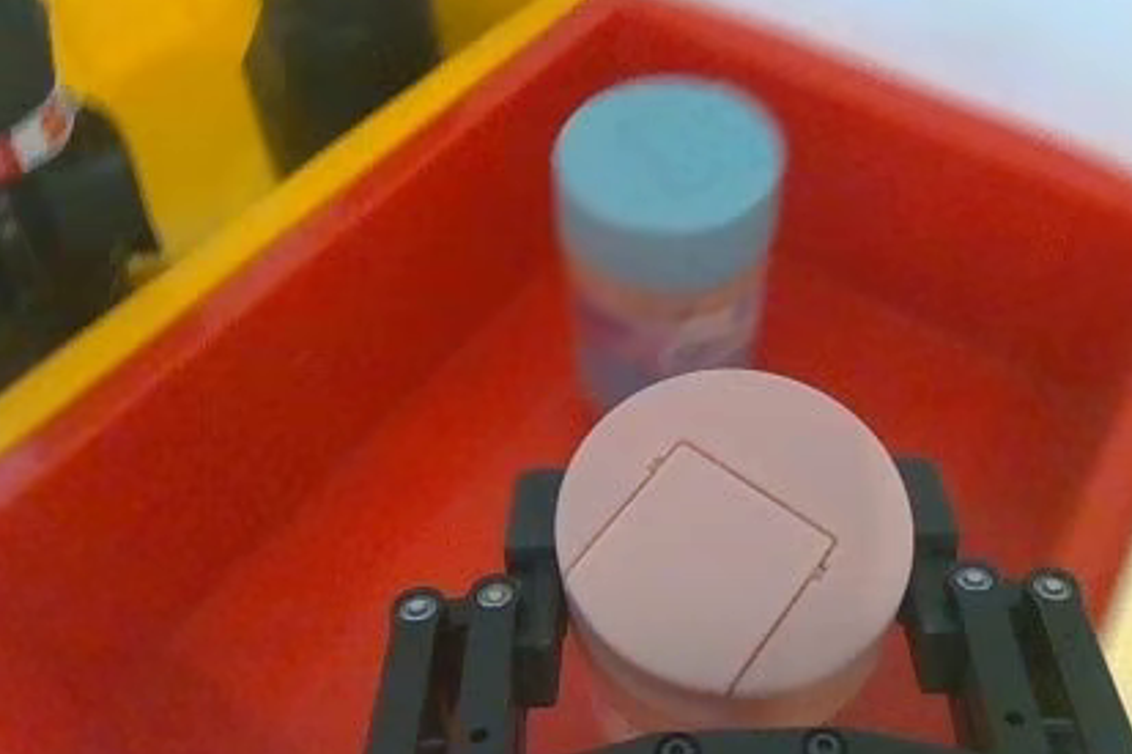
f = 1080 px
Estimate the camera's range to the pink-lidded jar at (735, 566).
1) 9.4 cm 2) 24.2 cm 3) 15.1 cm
3
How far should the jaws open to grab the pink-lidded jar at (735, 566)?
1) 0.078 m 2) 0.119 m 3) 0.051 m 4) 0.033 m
3
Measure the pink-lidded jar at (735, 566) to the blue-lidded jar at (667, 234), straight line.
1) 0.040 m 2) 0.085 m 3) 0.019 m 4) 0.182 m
2
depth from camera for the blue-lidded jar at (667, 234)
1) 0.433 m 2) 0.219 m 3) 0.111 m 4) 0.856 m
2
